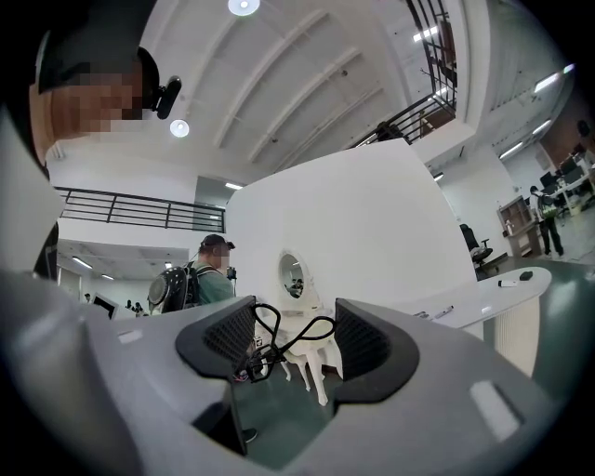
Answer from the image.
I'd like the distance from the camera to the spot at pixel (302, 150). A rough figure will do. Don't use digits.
sixteen feet
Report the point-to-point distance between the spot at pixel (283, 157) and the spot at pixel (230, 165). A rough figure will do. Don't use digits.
seven feet
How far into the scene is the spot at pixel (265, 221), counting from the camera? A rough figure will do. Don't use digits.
seven feet
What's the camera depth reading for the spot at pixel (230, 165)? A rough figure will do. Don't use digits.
sixteen feet
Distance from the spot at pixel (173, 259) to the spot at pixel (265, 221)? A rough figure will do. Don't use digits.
eleven feet
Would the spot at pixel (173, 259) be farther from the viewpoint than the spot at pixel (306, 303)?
yes
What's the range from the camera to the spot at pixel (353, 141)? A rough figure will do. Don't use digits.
sixteen feet
